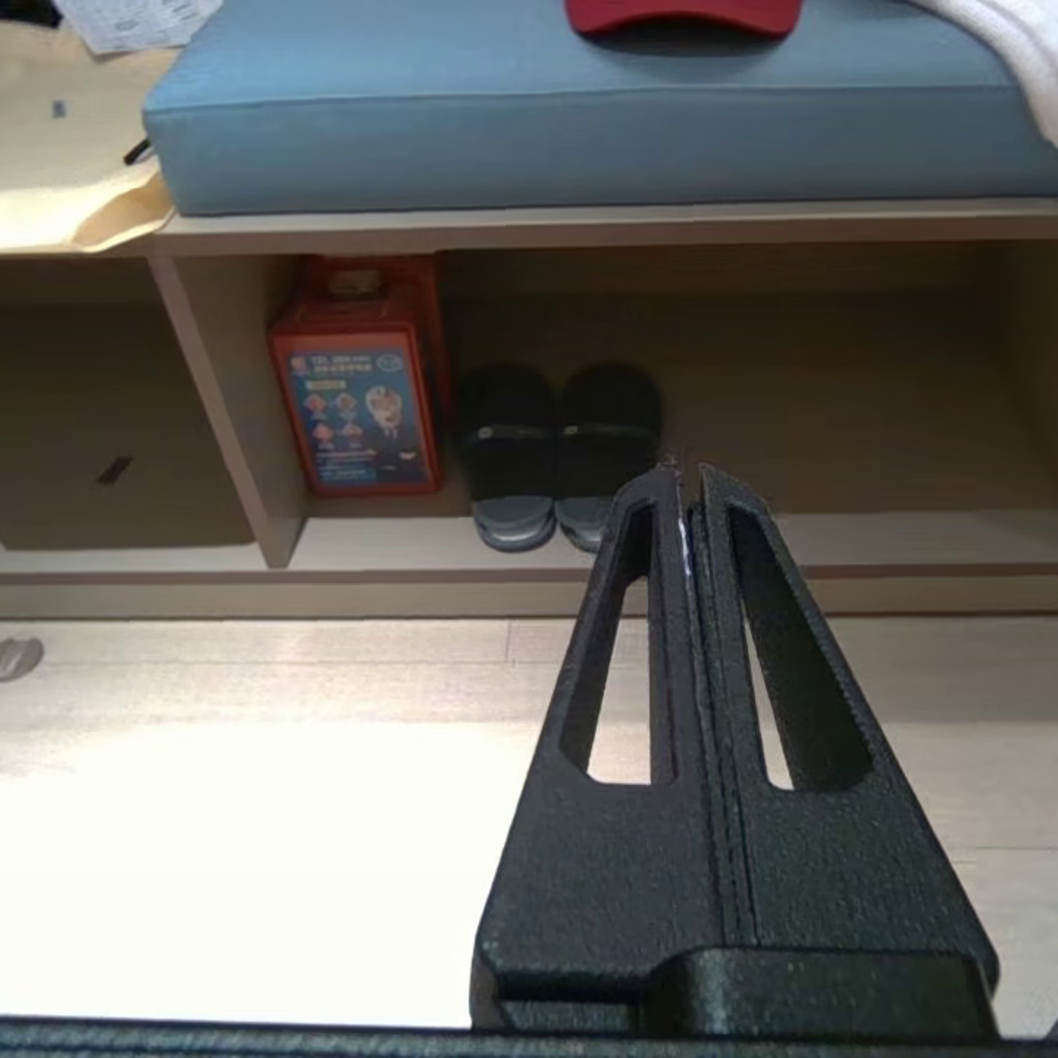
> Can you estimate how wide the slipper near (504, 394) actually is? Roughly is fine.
10 cm
